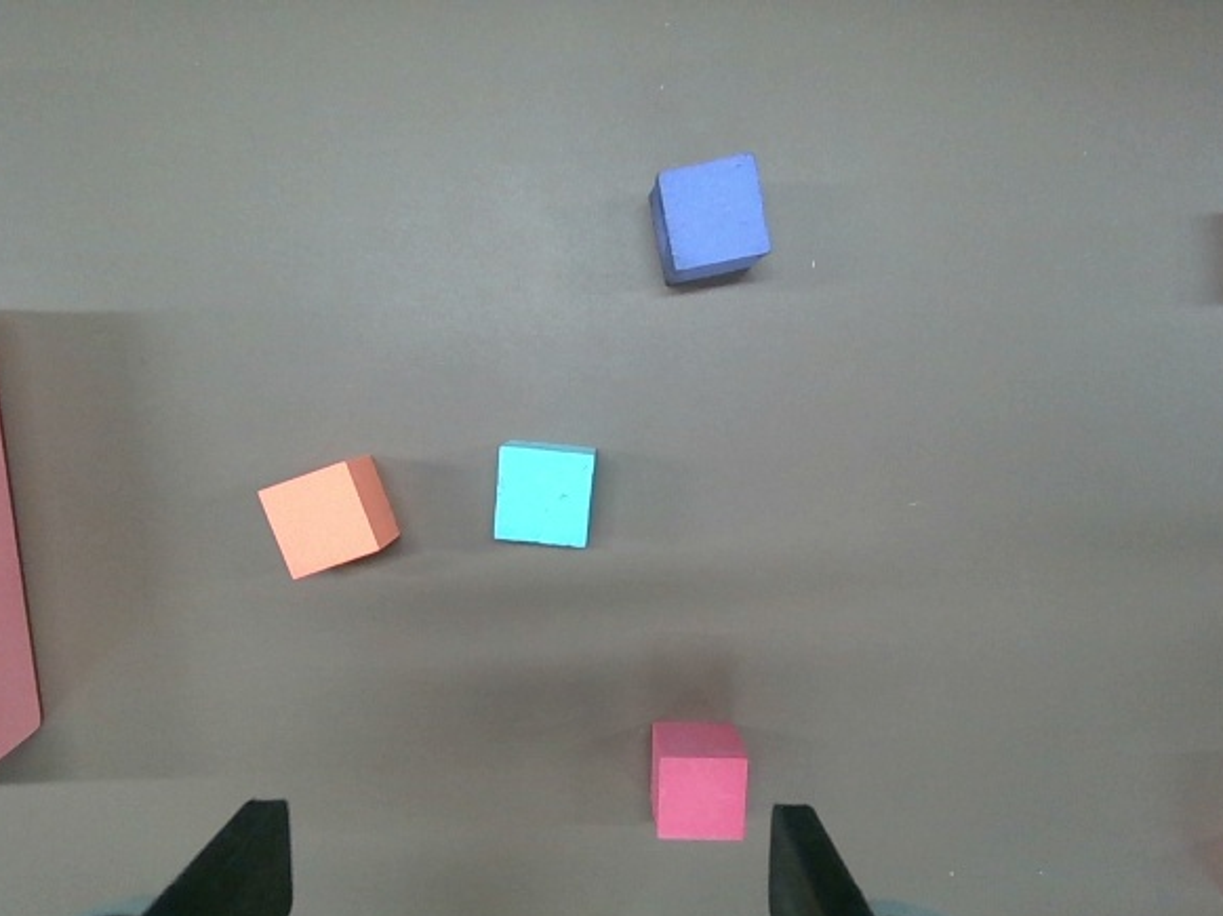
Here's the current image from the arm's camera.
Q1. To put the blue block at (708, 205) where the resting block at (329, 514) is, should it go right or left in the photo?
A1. left

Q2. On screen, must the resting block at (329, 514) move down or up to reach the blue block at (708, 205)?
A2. up

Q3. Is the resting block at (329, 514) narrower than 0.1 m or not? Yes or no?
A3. yes

